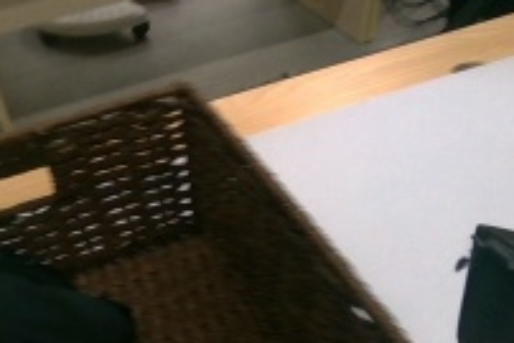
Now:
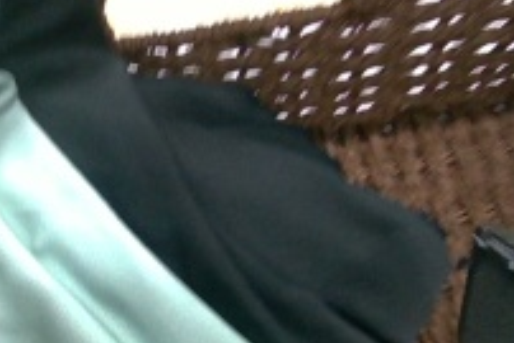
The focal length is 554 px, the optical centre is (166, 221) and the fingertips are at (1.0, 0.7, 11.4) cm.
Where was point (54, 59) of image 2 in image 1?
out of view
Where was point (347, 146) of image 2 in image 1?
[90, 273]
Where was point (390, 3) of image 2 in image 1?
[83, 190]
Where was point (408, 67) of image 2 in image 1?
[112, 221]
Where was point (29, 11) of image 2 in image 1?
out of view
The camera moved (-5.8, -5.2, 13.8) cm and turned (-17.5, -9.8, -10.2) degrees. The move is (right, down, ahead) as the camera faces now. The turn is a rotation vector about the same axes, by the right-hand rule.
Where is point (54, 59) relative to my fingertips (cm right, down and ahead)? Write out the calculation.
In image 1: out of view, so can't triangulate
Depth ≈ 15.5 cm
Right of the camera = (x − centre x) × depth ÷ focal length = (54 − 166) × 15.5 ÷ 554 = -3.1 cm
Down from the camera = (y − centre y) × depth ÷ focal length = (59 − 221) × 15.5 ÷ 554 = -4.5 cm
From the fingertips = (right, down, depth) − fingertips = (-3.1, -4.5, 15.5) − (1.0, 0.7, 11.4) = (-4.1, -5.2, 4.1) cm
Between the fingers? no
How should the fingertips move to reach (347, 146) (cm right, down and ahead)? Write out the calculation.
In image 1: (90, 273)
Lens distortion: small
Corrected for the turn = (90, 273) rotated by (17.5, 9.8, 10.2) degrees = (192, 97)
Disparity in x = 192 − 347 = -155 px
Pixels from centre = 192 − 166 = 26 px
Depth = (focal length × move right − pixels from centre × move ahead) ÷ disparity = (554 × (-5.8) − 26 × 13.8) ÷ (-155) = (-3213.2 − 358.8) ÷ (-155) = -3572 ÷ (-155) = 23.0 cm
Right of the camera = (x − centre x) × depth ÷ focal length = (347 − 166) × 23.0 ÷ 554 = 7.5 cm
Down from the camera = (y − centre y) × depth ÷ focal length = (146 − 221) × 23.0 ÷ 554 = -3.1 cm
From the fingertips = (right, down, depth) − fingertips = (7.5, -3.1, 23.0) − (1.0, 0.7, 11.4) = (6.5, -3.8, 11.6) cm
Between the fingers? no
